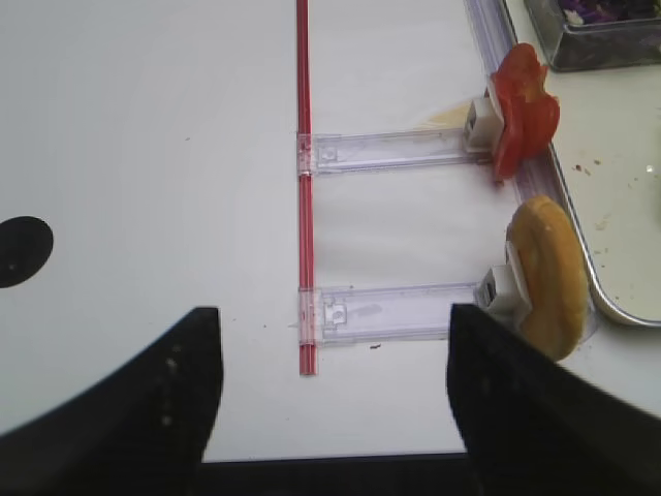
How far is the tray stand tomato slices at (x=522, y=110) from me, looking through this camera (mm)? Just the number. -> 366
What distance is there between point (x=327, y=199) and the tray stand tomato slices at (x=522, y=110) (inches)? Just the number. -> 6.1
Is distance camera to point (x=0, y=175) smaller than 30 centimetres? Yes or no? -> no
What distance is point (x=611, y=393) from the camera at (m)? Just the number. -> 0.307
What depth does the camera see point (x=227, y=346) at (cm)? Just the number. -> 33.6
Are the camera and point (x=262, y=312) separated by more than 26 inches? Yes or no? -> no
